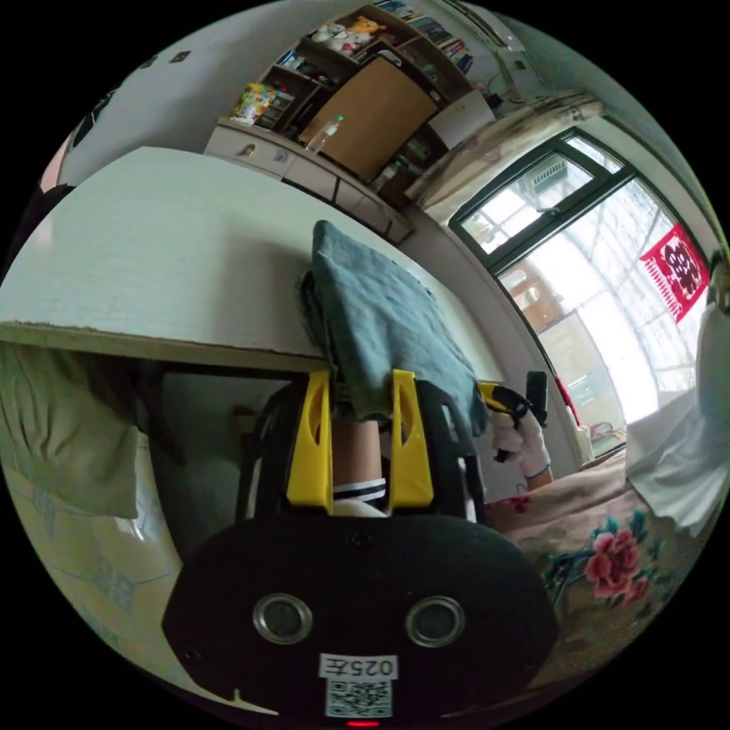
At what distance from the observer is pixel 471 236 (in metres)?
1.254

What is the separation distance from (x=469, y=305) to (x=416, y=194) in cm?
83.8

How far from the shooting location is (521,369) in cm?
84.0

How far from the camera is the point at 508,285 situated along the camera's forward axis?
1.151m

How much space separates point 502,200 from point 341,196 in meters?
1.171

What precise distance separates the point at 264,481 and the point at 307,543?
1.16 inches

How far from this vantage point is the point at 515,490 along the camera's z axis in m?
0.826

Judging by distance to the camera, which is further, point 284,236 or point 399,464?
point 284,236

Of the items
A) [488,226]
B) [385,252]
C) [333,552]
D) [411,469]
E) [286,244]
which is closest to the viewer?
[333,552]

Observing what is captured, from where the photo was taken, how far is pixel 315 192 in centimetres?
86.5

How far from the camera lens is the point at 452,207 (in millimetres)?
994

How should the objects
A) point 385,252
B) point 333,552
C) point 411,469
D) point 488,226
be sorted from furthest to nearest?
point 488,226 > point 385,252 > point 411,469 > point 333,552

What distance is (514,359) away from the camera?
863 millimetres

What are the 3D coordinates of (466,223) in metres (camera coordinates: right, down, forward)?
(0.751, -1.144, 1.309)

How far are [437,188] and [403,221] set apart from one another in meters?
0.325

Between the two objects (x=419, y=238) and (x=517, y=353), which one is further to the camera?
(x=419, y=238)

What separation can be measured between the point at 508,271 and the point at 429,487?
5.137ft

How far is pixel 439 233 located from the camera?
113.7 cm

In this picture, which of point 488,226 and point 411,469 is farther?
point 488,226

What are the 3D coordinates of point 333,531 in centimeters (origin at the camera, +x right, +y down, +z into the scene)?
(-0.9, 4.2, 4.6)

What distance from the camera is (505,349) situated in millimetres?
896

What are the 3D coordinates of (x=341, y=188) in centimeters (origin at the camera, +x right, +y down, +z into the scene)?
(-15.1, -98.6, 88.3)

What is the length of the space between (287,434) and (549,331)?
1.480m
